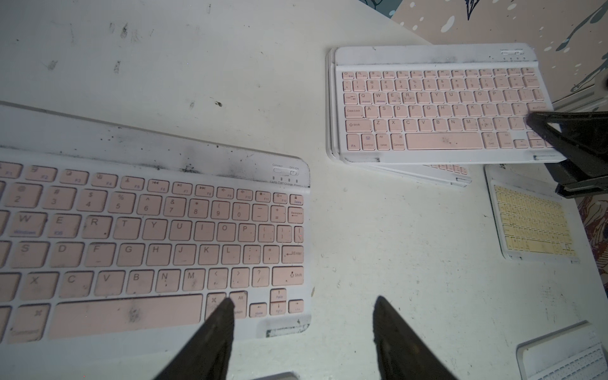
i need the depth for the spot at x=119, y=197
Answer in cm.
15.1
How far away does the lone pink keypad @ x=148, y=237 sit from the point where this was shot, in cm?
15.2
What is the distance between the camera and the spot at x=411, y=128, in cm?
24.1
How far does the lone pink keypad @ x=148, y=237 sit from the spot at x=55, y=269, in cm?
4.9
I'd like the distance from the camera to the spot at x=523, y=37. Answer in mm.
424
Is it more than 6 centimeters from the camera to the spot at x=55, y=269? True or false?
true
